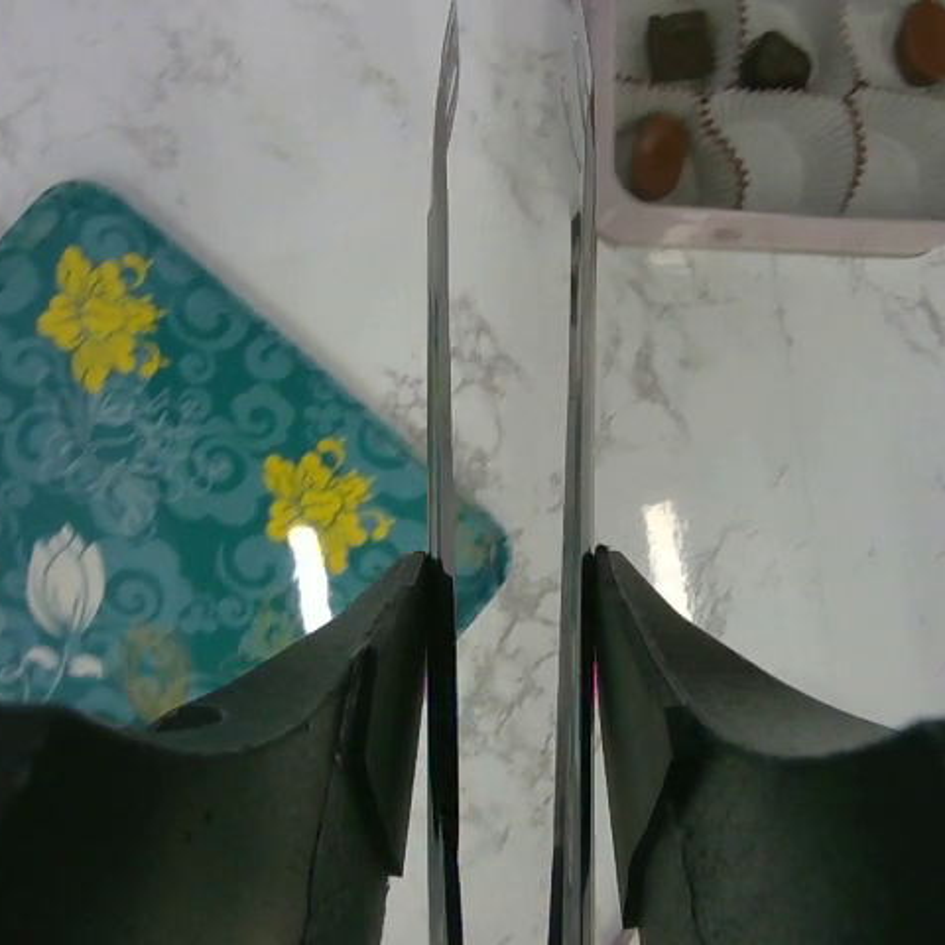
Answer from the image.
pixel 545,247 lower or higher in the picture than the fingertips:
Higher
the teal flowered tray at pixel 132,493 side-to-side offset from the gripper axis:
Left 17.4 cm
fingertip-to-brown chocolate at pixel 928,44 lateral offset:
Right 19.1 cm
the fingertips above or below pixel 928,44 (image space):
Below
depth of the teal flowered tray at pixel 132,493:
35.2 cm
